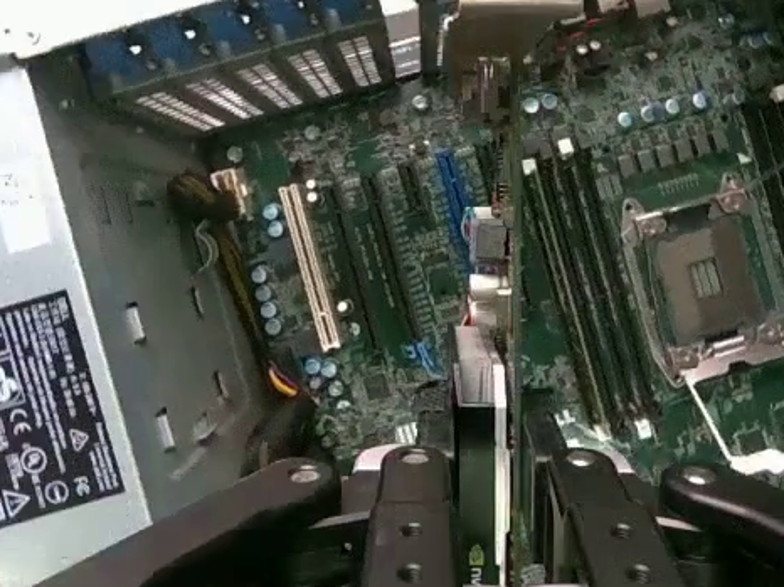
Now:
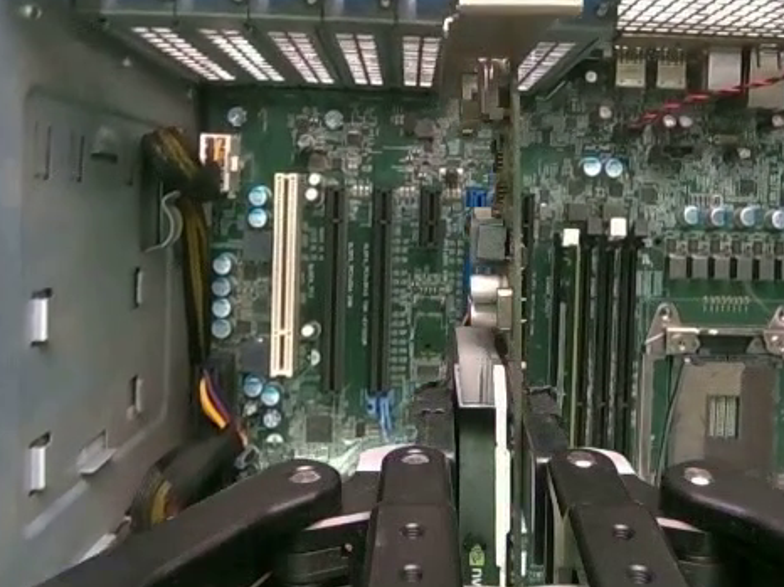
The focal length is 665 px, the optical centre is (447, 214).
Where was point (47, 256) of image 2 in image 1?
[127, 279]
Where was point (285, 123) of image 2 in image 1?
[275, 148]
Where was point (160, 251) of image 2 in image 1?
[207, 273]
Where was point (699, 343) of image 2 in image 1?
[666, 223]
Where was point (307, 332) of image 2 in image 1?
[342, 308]
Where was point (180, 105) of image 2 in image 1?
[189, 157]
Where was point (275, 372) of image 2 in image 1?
[326, 347]
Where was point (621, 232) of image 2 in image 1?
[569, 149]
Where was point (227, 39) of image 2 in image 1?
[209, 88]
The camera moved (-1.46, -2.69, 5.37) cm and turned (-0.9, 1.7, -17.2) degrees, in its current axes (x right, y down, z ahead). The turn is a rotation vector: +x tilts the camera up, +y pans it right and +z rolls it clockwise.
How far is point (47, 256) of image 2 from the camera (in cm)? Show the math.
In image 1: (127, 279)
Lens distortion: small
With the camera's turn undone = (127, 279) rotated by (0.9, -1.7, 17.2) degrees = (99, 168)
Shift in y = 168 - 256 = -88 px
Pixels from centre = 168 - 214 = -46 px
Depth = (focal length · move down - pixels from centre · move ahead) / shift = (665 · (-2.69) - (-46) · 5.37) / (-88) = (-1788.85 - (-247.02)) / (-88) = -1541.83 / (-88) = 17.5 cm
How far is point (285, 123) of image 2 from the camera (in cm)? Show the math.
In image 1: (275, 148)
Lens distortion: small
With the camera's turn undone = (275, 148) rotated by (0.9, -1.7, 17.2) degrees = (283, 86)
Shift in y = 86 - 123 = -37 px
Pixels from centre = 86 - 214 = -128 px
Depth = (focal length · move down - pixels from centre · move ahead) / shift = (665 · (-2.69) - (-128) · 5.37) / (-37) = (-1788.85 - (-687.36)) / (-37) = -1101.49 / (-37) = 29.8 cm
